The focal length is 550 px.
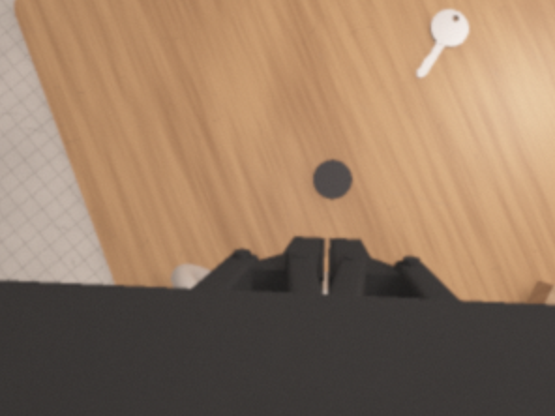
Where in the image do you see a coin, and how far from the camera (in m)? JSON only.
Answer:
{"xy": [332, 178], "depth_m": 0.318}

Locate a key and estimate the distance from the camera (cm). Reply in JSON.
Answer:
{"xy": [445, 36], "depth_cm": 31.5}

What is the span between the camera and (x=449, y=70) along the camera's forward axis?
0.318 m

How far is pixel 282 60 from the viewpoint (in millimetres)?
322

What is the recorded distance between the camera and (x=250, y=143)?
1.058ft

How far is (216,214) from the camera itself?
1.060ft
